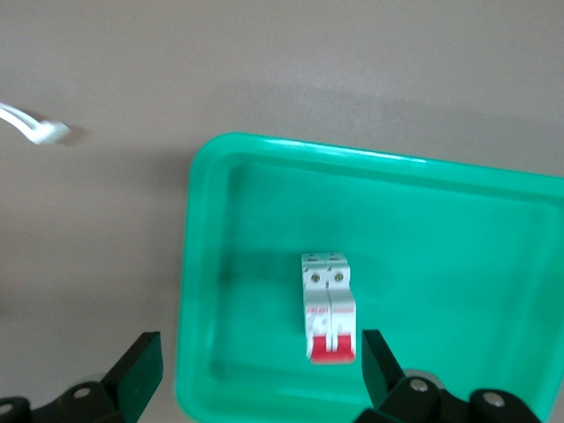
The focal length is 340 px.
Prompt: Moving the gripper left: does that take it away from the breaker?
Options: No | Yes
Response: Yes

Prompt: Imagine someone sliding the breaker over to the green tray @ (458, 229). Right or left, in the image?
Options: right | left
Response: right

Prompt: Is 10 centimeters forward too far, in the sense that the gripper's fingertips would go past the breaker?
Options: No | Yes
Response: Yes

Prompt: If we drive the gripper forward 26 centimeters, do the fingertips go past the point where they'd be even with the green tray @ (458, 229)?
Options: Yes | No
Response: Yes

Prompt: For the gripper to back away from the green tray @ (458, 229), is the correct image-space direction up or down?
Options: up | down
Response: down

